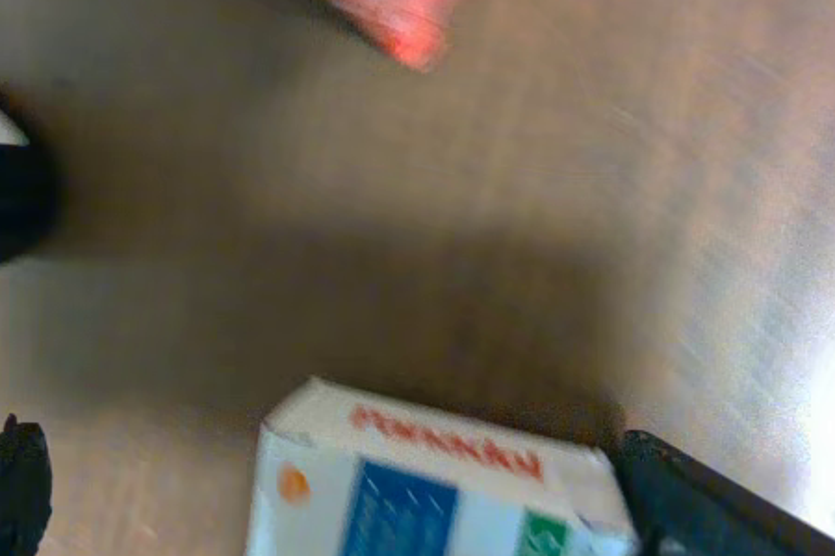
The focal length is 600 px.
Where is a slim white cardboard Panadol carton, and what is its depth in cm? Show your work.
Position in the image: (420, 501)
Edge pixels: (255, 487), (616, 487)
Size in pixels = 616 - 255 = 361 px
Actual size: about 5.1 cm
Depth = focal length * actual size / size in pixels = 600 * 5.1 / 361 = 8.5 cm
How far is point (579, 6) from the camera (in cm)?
9.2
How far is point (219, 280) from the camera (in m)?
0.119
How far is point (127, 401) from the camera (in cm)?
13.0
